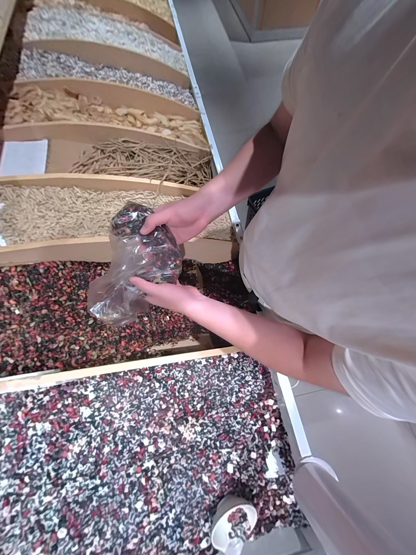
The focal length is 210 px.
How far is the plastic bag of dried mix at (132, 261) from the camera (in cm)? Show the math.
Edge pixels: (151, 209), (111, 324)
Actual size ≈ 25.7 cm
Size in the image = √((151 - 111)² + (324 - 209)²) = 122 px
Distance from the camera = focal length × actual size / size in the image = 210 × 25.7 / 122 = 44.2 cm
